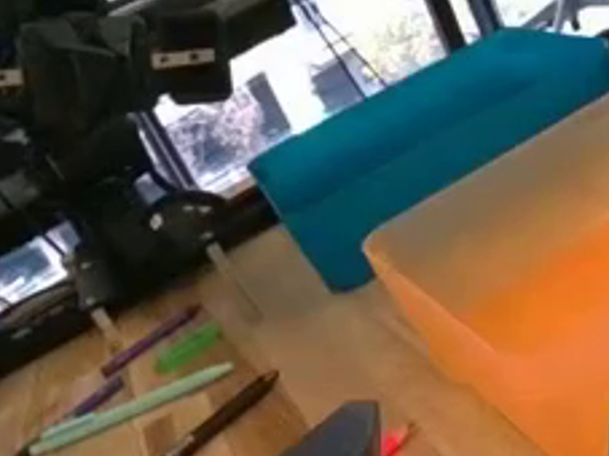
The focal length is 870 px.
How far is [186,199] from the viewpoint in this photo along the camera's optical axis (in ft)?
2.62

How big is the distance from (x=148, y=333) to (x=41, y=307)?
0.493 feet

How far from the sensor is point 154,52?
621mm

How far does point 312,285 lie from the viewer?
2.061 feet

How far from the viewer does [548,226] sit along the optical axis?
1.651 feet

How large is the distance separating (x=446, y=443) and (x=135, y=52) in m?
0.32

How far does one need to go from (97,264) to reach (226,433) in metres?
0.31

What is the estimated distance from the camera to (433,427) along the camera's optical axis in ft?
1.35

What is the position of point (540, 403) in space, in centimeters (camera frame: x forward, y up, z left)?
(31.8, -6.7, -9.0)

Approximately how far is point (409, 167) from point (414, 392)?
0.18 metres

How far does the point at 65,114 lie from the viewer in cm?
56.7

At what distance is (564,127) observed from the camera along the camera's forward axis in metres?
0.49

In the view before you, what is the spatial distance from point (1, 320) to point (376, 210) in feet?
1.26

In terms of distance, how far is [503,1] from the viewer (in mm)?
3283

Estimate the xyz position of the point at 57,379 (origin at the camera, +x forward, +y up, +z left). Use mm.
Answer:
(688, -117, 185)

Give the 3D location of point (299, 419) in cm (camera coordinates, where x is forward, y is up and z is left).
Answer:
(47.6, -10.6, 0.2)

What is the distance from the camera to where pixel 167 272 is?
766 mm
